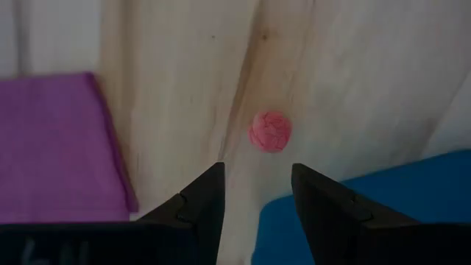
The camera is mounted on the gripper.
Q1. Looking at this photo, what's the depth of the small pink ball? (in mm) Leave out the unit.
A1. 158

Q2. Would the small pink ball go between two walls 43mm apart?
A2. yes

